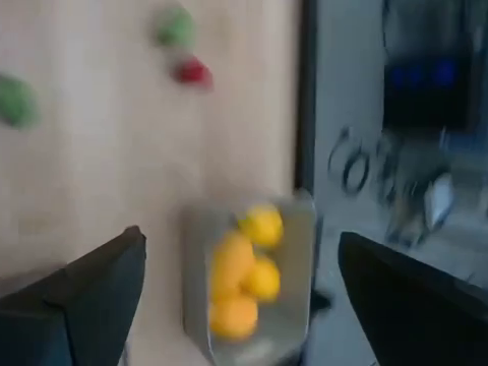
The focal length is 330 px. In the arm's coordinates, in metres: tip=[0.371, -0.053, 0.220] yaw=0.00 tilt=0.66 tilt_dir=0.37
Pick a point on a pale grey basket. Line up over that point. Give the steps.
Pale grey basket: pixel (276, 342)
Going straight down, the gripper lands at: (76, 176)
Error right in the image ~ 0.212 m
Error up in the image ~ -0.214 m
Image right, in the arm's axes = (cos(yaw), sin(yaw)) = (cos(0.00), sin(0.00)) = (1.000, 0.000)
Image up, in the arm's axes = (-sin(yaw), cos(yaw)) = (0.000, 1.000)
Move = error right * image right + error up * image up = 0.212 * (1.000, 0.000) + (-0.214) * (0.000, 1.000) = (0.212, -0.214) m
Target = tip + move = (0.371, -0.053) + (0.212, -0.214) = (0.583, -0.267) m
Length of the move = sqrt(0.212**2 + (-0.214)**2) = 0.301 m
Lined up already (within 0.02 m)? 0.301 >= 0.02, so no
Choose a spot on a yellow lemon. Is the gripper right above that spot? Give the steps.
Yellow lemon: pixel (261, 224)
Going straight down, the gripper lands at: (76, 176)
Error right in the image ~ 0.185 m
Error up in the image ~ -0.061 m
Image right, in the arm's axes = (cos(yaw), sin(yaw)) = (cos(0.00), sin(0.00)) = (1.000, 0.000)
Image up, in the arm's axes = (-sin(yaw), cos(yaw)) = (0.000, 1.000)
Move = error right * image right + error up * image up = 0.185 * (1.000, 0.000) + (-0.061) * (0.000, 1.000) = (0.185, -0.061) m
Target = tip + move = (0.371, -0.053) + (0.185, -0.061) = (0.556, -0.114) m
Length of the move = sqrt(0.185**2 + (-0.061)**2) = 0.195 m
Lined up (within 0.02 m)? 0.195 >= 0.02, so no
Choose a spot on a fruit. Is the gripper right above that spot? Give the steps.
Fruit: pixel (232, 310)
Going straight down, the gripper lands at: (76, 176)
Error right in the image ~ 0.144 m
Error up in the image ~ -0.152 m
Image right, in the arm's axes = (cos(yaw), sin(yaw)) = (cos(0.00), sin(0.00)) = (1.000, 0.000)
Image up, in the arm's axes = (-sin(yaw), cos(yaw)) = (0.000, 1.000)
Move = error right * image right + error up * image up = 0.144 * (1.000, 0.000) + (-0.152) * (0.000, 1.000) = (0.144, -0.152) m
Target = tip + move = (0.371, -0.053) + (0.144, -0.152) = (0.515, -0.205) m
Length of the move = sqrt(0.144**2 + (-0.152)**2) = 0.209 m
Lined up (within 0.02 m)? 0.209 >= 0.02, so no
